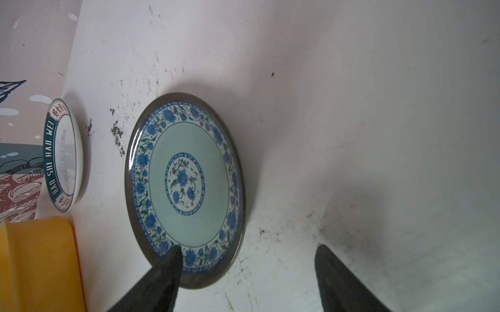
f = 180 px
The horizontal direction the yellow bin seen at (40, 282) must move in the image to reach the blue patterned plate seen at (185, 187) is right.
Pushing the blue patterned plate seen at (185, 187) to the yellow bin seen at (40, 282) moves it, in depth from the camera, farther
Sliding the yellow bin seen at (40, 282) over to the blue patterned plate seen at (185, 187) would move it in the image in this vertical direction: up.
